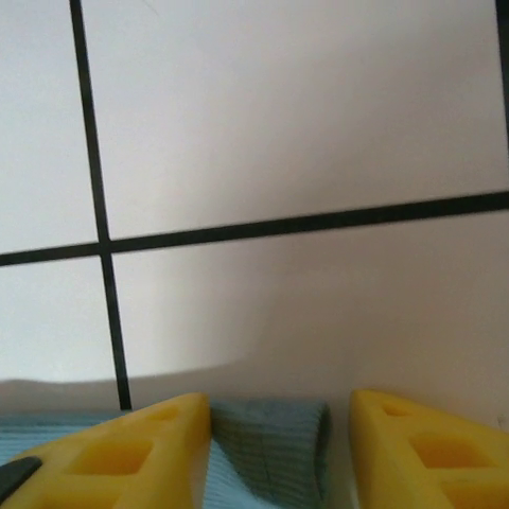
For the fingers to line up with the cloth at (269, 439), the hand should shift 2 mm left.
To line the gripper up with the cloth at (269, 439) in its own frame, it must move 2 mm down.
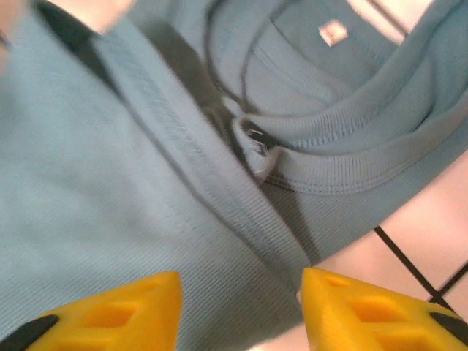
For the fingers to line up with the small white label, the hand should shift 59 mm right.
To line the gripper up with the stitched neckline in its own frame, it must move 4 mm up.
